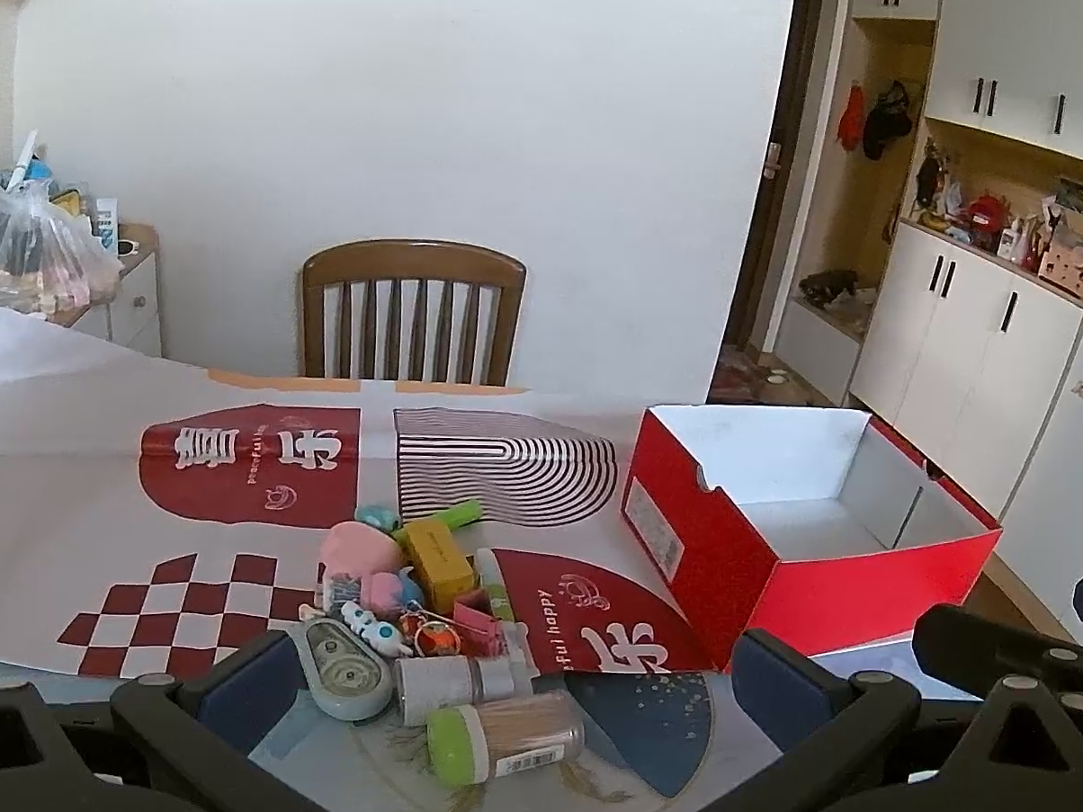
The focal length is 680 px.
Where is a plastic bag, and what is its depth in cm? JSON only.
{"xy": [34, 254], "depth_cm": 76.5}
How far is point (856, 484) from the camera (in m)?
0.669
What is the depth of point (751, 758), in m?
0.399
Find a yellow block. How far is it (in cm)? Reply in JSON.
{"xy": [439, 565], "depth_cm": 48.0}
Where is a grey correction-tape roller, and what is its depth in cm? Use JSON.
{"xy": [342, 673], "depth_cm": 40.1}
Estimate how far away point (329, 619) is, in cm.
43.4
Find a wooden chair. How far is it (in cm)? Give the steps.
Location: (414, 313)
Opposite edges: (299, 307), (519, 316)
Size in the image = √((519 - 299)² + (316 - 307)²) = 220 px
Physical size ≈ 45.9 cm
Distance = focal length · physical size / size in the image = 680 · 45.9 / 220 = 141.9 cm
